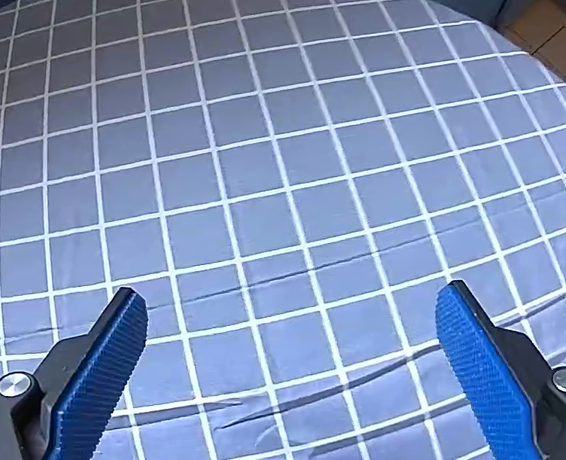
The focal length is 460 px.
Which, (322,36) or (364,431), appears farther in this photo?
(322,36)

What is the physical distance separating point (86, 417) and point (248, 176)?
128mm

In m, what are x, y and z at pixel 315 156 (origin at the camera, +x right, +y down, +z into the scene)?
(0.014, -0.031, 0.194)

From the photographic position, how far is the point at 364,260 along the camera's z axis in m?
0.179

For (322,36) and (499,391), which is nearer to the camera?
(499,391)

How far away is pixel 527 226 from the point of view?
0.185m

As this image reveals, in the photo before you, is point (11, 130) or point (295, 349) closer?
point (295, 349)

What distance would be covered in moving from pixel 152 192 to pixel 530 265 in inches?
6.39

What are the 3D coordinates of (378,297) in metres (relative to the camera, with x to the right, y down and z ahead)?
(0.036, 0.026, 0.173)

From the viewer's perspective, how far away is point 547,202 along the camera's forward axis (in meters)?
0.189

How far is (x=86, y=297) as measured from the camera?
17.0cm

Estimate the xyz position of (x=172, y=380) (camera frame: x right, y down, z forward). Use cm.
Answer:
(-4.0, 5.6, 16.0)

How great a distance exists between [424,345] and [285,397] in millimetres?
55

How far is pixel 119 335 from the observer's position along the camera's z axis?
0.327 ft

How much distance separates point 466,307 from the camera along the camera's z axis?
0.101 metres

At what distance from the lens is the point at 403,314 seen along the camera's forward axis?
17.1cm

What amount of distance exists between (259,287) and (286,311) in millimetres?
13

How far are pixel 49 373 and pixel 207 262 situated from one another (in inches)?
3.95

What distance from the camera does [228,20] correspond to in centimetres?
22.1

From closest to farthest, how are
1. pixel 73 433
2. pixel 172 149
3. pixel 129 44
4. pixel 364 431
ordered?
pixel 73 433, pixel 364 431, pixel 172 149, pixel 129 44

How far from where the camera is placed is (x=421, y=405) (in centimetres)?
15.9

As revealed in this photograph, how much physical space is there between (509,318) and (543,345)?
0.066 feet

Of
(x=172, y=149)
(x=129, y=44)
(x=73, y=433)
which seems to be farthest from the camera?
(x=129, y=44)
